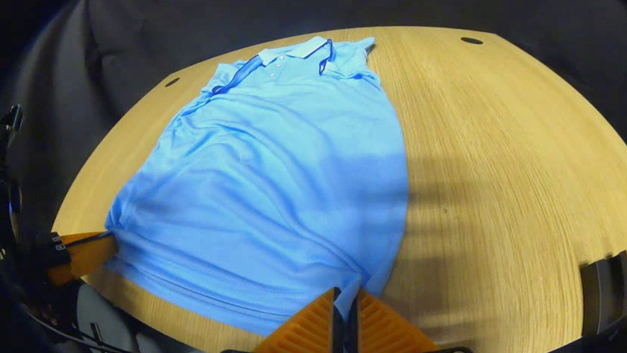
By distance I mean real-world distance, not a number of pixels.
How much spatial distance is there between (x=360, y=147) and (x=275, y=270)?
0.129m

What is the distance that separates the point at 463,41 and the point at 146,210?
25.03 inches

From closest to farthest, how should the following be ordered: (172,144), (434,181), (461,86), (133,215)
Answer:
(434,181) → (133,215) → (461,86) → (172,144)

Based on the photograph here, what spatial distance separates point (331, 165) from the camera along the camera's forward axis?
0.197 meters

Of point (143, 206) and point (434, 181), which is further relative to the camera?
point (143, 206)

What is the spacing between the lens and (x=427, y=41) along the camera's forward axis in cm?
39.1

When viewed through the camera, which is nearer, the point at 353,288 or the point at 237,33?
the point at 353,288

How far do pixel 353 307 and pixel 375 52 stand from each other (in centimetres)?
43.2

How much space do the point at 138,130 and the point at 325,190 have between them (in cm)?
44.6

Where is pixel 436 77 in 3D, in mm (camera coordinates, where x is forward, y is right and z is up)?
(274, 158, 153)

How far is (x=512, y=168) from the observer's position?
0.509 feet

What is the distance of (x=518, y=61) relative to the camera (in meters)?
0.285

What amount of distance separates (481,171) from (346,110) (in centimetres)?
14.8

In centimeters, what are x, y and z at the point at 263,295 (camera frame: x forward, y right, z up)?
(13.7, -3.4, -8.5)

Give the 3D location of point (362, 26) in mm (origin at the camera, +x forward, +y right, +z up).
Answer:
(531, 115, 456)

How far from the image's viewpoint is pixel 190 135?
0.936 feet

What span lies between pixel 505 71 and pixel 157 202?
20.12 inches

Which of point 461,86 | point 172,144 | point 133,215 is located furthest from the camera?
point 172,144

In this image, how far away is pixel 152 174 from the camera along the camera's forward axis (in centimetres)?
25.6

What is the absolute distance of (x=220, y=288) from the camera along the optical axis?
0.472 feet

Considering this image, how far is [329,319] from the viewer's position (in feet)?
0.323

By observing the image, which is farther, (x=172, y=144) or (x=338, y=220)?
(x=172, y=144)

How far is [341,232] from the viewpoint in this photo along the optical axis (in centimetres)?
15.4
